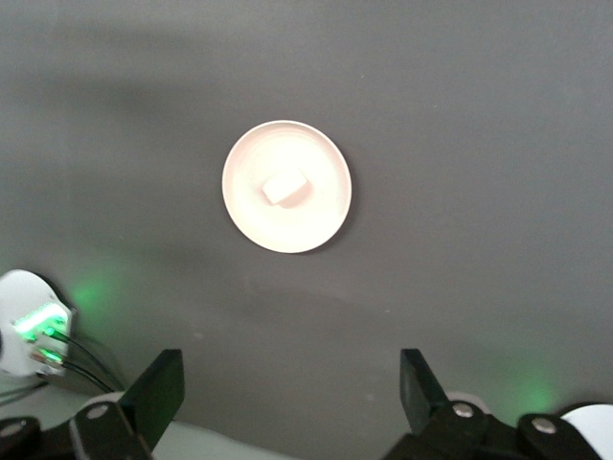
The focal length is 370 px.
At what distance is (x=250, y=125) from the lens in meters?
0.56

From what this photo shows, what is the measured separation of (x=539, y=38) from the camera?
46.3 cm

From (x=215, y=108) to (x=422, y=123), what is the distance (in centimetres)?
30.9

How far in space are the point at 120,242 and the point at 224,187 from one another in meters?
0.25

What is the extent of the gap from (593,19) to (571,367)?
1.589 ft

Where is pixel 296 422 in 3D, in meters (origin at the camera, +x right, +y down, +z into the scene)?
(-0.024, 0.357, 0.691)

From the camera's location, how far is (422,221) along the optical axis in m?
0.55

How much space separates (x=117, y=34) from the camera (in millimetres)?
565

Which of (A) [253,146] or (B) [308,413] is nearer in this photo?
(A) [253,146]

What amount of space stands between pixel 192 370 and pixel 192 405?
8.3 centimetres

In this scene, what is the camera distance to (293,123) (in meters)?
0.52

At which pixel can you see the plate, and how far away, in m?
(285, 199), 0.569 m

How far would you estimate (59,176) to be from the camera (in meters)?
0.65

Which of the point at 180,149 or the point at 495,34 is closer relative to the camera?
the point at 495,34

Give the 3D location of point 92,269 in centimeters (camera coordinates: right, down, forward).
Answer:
(-40.5, 7.2, 68.9)

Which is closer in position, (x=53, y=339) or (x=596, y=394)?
(x=596, y=394)

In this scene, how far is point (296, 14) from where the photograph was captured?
0.51 metres

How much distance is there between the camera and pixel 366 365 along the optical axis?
0.63 m
